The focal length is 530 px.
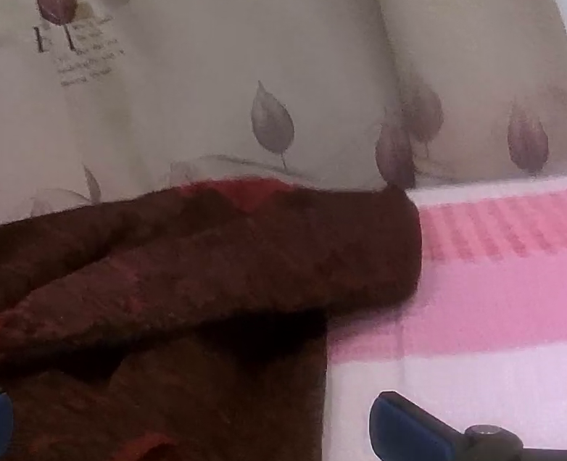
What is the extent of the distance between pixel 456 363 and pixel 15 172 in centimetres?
69.8

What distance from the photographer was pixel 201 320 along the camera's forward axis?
31.5 centimetres

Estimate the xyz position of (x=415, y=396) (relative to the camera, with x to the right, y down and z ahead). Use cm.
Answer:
(7.9, 9.4, 29.5)

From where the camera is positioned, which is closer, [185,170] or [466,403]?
[466,403]

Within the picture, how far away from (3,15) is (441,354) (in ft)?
2.352

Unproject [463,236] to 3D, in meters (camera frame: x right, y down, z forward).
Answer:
(0.176, 0.004, 0.504)

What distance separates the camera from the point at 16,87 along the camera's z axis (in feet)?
2.298

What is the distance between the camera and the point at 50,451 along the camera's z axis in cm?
21.8

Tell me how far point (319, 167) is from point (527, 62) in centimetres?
30.0

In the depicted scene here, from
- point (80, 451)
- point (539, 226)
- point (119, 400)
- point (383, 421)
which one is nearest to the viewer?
point (383, 421)

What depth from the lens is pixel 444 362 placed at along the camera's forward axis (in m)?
0.322

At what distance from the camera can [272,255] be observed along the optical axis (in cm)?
37.7

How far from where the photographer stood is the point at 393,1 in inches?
21.88

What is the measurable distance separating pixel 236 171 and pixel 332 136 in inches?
5.38

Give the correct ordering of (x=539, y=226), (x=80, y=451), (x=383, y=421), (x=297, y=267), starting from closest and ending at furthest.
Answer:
(x=383, y=421)
(x=80, y=451)
(x=297, y=267)
(x=539, y=226)

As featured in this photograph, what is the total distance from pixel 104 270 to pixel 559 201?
469 mm

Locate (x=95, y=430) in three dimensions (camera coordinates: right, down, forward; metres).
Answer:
(-0.087, 0.095, 0.232)

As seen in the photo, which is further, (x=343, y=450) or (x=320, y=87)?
(x=320, y=87)

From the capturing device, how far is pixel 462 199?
1.978 ft

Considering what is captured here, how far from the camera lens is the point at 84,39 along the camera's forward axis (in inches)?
25.04

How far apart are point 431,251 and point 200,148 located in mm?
351

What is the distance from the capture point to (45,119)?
2.335ft

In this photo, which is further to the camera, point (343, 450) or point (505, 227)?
point (505, 227)
